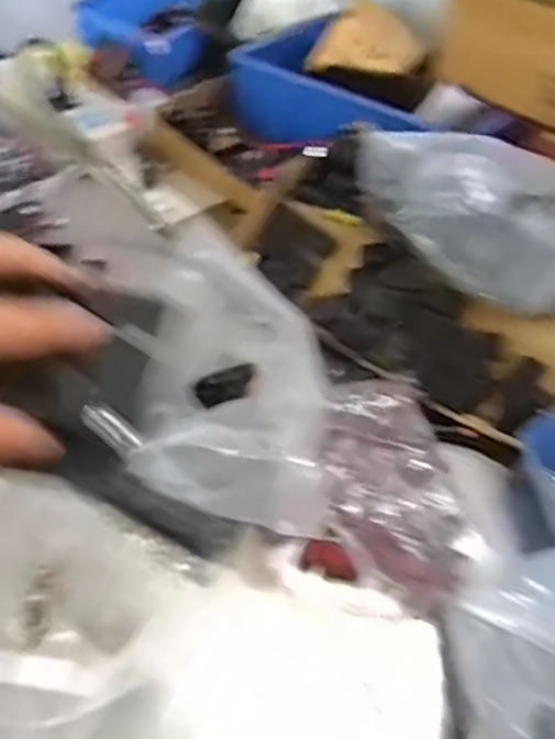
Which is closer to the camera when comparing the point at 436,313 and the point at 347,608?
the point at 347,608

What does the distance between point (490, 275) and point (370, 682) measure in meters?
0.306

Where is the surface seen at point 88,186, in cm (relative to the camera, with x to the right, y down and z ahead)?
(-18.7, -18.2, 72.9)

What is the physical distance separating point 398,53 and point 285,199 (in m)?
0.255

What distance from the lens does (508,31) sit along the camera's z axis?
2.299 ft

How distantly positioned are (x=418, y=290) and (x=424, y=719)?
1.060ft

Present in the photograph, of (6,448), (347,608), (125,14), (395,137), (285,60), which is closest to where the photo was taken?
(6,448)

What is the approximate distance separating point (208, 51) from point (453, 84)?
0.311m

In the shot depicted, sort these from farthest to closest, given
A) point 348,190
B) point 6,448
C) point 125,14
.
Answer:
1. point 125,14
2. point 348,190
3. point 6,448

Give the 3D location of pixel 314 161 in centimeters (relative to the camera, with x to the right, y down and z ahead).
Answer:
(3.5, -18.9, 66.4)

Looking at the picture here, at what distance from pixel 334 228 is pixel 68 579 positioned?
0.365m

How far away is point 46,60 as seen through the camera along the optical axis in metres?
0.755

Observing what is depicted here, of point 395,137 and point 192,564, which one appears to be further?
point 395,137

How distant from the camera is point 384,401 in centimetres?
53.5

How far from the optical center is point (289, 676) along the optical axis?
426mm

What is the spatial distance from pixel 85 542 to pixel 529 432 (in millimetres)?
323

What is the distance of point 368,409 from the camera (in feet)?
1.747

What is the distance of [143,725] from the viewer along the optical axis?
1.342 feet

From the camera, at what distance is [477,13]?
71.5 cm

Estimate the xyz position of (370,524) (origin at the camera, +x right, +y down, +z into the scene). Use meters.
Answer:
(0.062, 0.103, 0.475)

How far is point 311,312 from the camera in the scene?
62.8 cm

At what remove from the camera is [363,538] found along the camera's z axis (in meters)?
0.474

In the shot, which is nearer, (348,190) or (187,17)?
(348,190)
